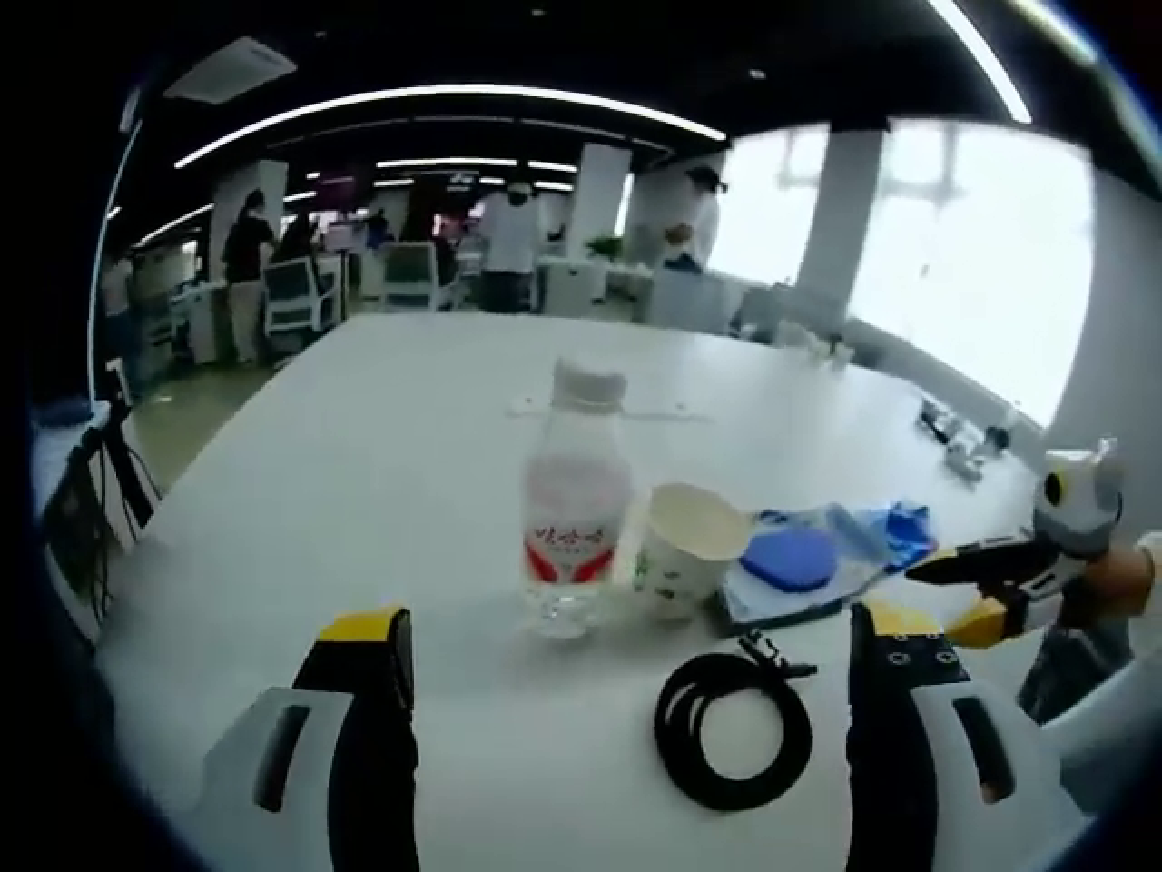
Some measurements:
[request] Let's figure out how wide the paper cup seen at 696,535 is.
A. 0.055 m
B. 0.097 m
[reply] A
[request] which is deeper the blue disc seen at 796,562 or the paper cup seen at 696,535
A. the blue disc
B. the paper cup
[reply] A
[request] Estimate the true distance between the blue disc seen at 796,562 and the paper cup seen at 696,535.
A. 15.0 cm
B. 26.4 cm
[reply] A
